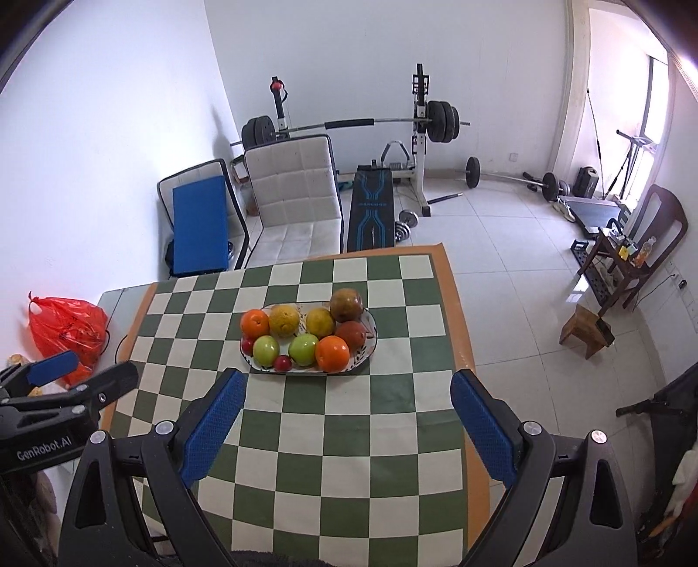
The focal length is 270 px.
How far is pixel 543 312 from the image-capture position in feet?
4.232

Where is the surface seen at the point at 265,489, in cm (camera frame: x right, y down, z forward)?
(-14.1, 33.5, 36.3)

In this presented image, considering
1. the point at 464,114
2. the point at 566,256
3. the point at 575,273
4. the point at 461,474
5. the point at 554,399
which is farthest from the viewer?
the point at 464,114

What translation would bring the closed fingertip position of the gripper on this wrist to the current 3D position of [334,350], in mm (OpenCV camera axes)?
(-21, 53, 312)

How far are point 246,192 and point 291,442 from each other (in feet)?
7.142

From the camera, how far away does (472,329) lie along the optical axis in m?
1.302

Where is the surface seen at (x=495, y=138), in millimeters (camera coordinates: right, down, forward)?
(1368, -1441, 1877)

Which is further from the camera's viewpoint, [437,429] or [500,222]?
[500,222]

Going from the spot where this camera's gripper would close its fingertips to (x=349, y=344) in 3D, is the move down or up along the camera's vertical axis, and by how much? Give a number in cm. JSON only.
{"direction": "down", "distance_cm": 5.0}

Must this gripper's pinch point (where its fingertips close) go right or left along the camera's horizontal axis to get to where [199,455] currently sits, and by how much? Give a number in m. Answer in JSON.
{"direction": "left", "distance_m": 0.050}

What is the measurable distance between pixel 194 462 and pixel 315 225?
1.258 meters

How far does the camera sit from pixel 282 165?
1.079m

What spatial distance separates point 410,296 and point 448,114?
1.536m

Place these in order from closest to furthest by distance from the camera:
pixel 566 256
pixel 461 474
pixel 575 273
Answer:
1. pixel 461 474
2. pixel 575 273
3. pixel 566 256

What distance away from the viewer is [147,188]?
3.194ft

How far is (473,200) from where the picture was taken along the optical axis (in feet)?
6.571

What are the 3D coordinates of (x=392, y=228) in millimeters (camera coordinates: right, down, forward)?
(284, -420, 1620)

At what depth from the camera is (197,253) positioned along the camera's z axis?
42.98 inches

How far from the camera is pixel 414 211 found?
196.6 centimetres

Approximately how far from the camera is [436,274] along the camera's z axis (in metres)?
0.608

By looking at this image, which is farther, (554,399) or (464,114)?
(464,114)

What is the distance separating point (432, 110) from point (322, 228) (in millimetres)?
1195

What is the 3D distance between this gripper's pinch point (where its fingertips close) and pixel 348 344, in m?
0.349

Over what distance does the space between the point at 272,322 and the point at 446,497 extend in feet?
1.485

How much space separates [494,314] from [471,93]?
180.7 centimetres

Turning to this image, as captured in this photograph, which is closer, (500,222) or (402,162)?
(500,222)

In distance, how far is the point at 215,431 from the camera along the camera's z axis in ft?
0.273
